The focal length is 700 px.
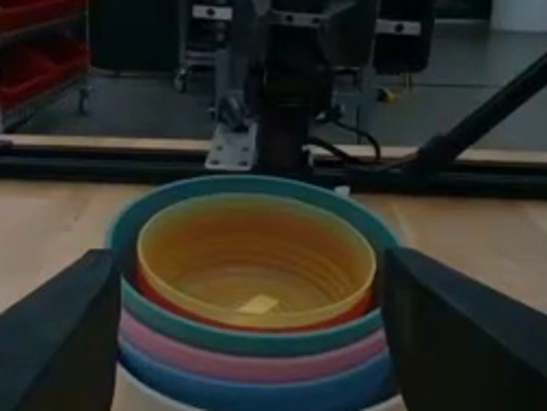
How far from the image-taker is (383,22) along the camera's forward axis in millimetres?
525

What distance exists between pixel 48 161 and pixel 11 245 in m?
0.200

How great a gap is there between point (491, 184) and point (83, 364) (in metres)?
0.732

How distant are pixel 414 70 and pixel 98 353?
0.481 m

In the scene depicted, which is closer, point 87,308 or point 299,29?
point 87,308

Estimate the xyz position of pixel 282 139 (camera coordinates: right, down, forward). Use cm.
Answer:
(0.7, -6.9, 73.3)

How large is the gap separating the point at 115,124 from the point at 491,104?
118.08 inches

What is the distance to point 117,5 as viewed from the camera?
4.626 meters

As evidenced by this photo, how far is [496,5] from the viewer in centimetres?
575.1

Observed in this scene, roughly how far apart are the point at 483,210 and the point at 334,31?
0.318 m

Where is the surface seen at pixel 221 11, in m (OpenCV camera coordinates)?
(-0.043, -0.156, 0.555)

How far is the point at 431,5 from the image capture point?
52.1 centimetres

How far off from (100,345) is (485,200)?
2.352ft

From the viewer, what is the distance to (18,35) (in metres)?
3.435

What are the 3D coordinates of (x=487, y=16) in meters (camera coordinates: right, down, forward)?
(1.741, -1.565, 5.876)

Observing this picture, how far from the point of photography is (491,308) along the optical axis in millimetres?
88

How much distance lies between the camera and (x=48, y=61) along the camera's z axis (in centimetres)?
380.2

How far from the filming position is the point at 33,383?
6.4cm

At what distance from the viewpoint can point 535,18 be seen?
5723 mm
